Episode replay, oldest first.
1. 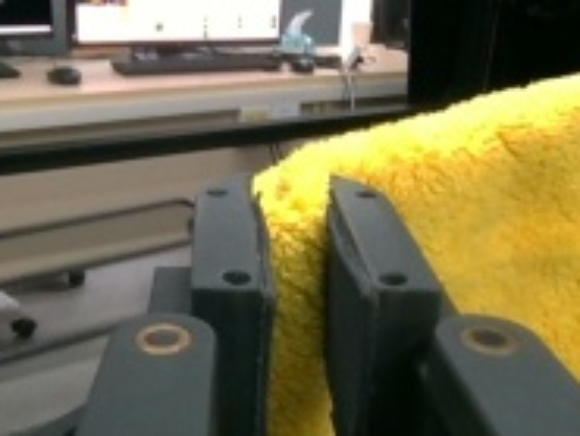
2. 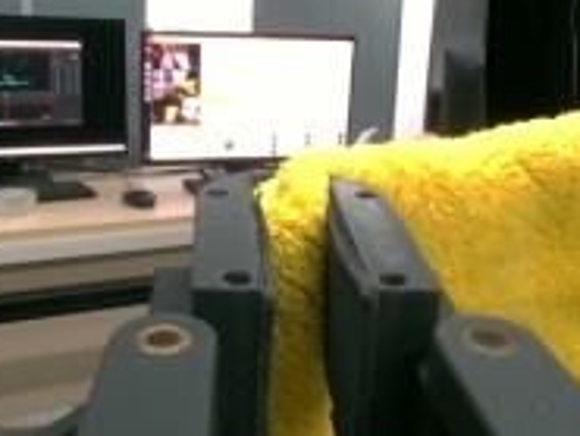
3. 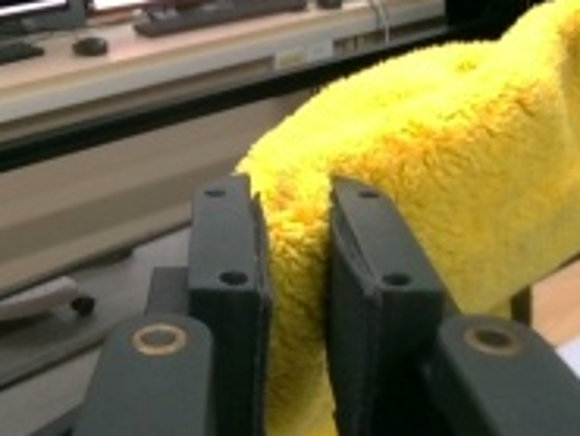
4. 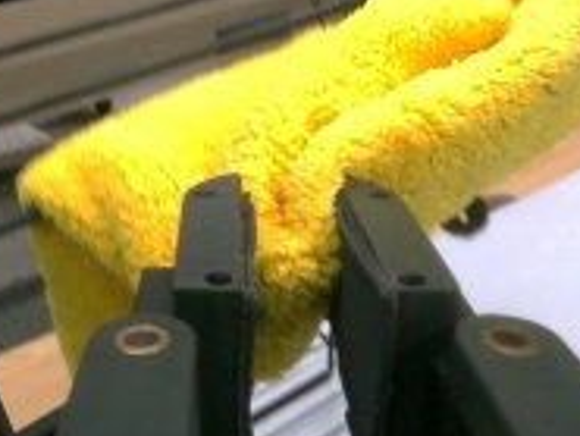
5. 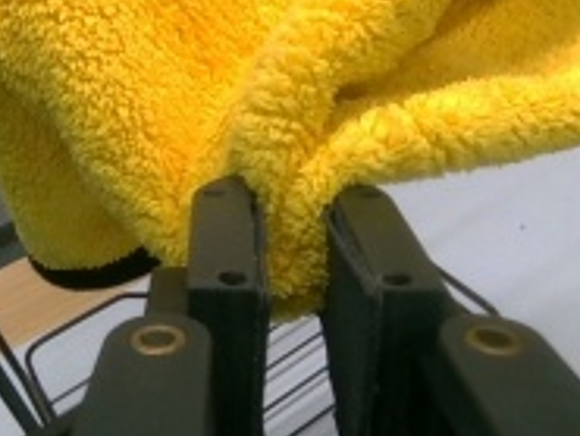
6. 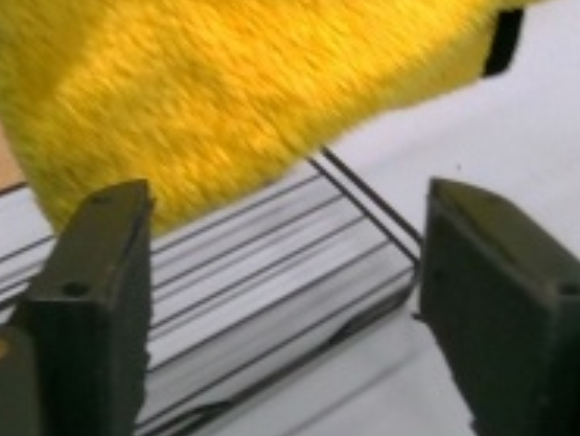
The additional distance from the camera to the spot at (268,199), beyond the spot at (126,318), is 0.31 m.
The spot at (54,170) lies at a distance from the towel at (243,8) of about 0.05 m.
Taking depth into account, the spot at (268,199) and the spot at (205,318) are 0.09 m apart.
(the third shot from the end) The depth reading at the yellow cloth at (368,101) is 0.12 m.
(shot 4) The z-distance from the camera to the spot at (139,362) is 0.06 m.
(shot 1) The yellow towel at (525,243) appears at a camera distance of 0.15 m.
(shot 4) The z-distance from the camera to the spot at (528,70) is 0.12 m.
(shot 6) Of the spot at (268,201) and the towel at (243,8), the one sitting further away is the spot at (268,201).
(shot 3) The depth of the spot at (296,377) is 0.10 m.
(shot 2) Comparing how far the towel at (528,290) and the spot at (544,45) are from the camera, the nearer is the towel at (528,290).
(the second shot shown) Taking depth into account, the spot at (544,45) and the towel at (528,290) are 1.47 m apart.
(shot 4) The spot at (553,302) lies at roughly 0.51 m from the camera.
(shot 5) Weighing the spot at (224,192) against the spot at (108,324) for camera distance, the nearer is the spot at (224,192).
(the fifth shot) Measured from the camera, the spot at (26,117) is 0.11 m away.
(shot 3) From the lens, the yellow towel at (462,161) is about 0.12 m away.
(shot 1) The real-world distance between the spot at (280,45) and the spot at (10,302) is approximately 1.05 m.
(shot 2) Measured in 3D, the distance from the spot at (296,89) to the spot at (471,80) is 0.82 m.
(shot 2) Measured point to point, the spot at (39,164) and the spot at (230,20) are 3.39 m apart.
